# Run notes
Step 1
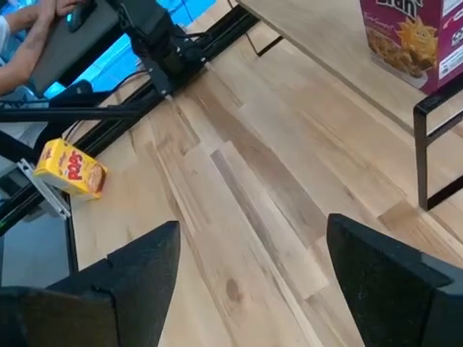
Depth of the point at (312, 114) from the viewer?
49 cm.
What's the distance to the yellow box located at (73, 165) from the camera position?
59 cm.
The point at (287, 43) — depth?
59 cm.
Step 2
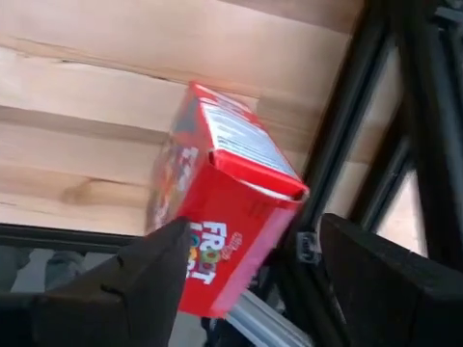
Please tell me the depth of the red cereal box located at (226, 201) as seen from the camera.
11 cm.
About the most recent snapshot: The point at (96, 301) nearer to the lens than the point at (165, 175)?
Yep.
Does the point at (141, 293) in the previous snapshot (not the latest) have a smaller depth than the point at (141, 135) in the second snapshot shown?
Yep.
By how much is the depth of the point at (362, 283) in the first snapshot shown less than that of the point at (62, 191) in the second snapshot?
15 cm.
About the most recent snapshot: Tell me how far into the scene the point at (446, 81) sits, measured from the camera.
15 cm.
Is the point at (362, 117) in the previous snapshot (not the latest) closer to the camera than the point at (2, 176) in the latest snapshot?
Nope.
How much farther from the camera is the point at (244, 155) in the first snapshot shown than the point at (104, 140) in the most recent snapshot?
29 cm.
